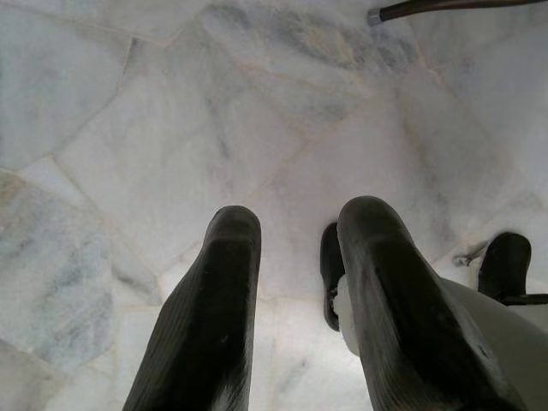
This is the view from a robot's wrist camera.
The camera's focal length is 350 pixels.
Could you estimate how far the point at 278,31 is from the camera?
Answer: 627 mm
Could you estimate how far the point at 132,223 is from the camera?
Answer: 662 mm
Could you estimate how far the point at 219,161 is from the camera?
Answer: 645 mm
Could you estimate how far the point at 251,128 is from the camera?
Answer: 638 mm
